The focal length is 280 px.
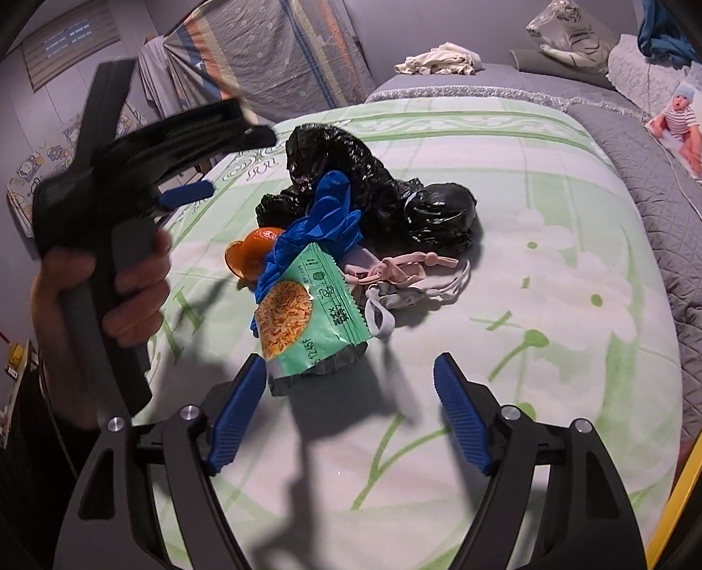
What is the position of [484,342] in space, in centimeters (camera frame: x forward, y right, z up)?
(14.0, 7.4, -3.2)

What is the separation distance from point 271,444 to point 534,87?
4.904 ft

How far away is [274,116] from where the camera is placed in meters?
1.75

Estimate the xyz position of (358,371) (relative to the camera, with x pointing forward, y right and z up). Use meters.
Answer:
(0.155, 0.005, -0.050)

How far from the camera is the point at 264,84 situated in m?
1.55

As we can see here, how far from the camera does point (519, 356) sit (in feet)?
0.41

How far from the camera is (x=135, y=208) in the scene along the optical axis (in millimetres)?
105

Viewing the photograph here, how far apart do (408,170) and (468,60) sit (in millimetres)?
1504

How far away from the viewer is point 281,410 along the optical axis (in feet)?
0.50

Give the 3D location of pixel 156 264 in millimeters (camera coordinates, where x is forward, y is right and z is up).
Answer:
(128, -110, 11)

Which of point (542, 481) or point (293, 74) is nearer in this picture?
point (542, 481)

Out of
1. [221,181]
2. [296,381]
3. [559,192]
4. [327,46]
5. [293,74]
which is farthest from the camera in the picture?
[293,74]

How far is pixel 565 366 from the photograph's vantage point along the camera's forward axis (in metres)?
0.11

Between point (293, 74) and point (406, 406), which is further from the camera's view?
point (293, 74)

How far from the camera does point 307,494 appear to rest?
4.46 inches

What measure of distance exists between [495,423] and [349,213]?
14.4 cm

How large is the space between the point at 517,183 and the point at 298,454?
27.5 centimetres

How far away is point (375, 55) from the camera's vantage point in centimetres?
155.6

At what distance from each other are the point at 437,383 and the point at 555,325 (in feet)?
0.27

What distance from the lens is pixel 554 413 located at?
0.10 meters

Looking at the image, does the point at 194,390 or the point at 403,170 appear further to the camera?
the point at 403,170

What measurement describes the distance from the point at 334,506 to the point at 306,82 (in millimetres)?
2017

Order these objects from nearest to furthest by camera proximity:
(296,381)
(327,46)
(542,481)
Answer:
(542,481) < (296,381) < (327,46)
